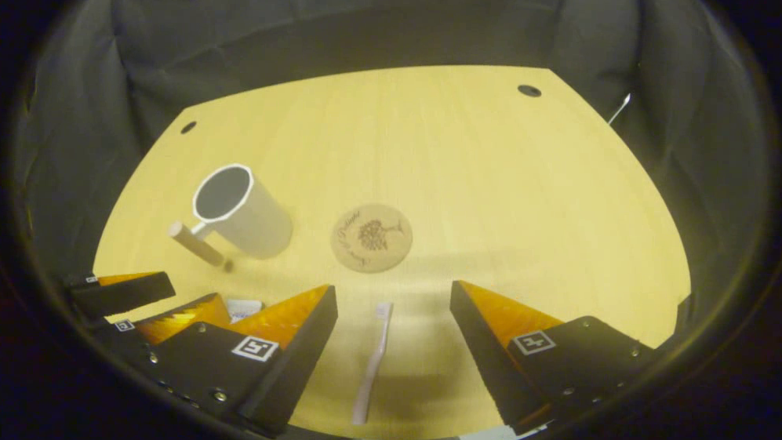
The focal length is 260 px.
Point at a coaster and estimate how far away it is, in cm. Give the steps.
Position in the image: (371, 234)
Opposite edges: (331, 238), (412, 238)
Size in the image = 412 - 331 = 81 px
Real size ≈ 9.1 cm
Distance from the camera = focal length * real size / size in the image = 260 * 9.1 / 81 = 29.2 cm
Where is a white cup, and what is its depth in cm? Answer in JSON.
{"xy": [238, 212], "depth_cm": 19.7}
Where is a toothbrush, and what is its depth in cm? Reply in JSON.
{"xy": [371, 376], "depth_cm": 17.5}
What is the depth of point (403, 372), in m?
0.18
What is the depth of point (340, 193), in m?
0.33
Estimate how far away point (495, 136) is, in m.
0.37
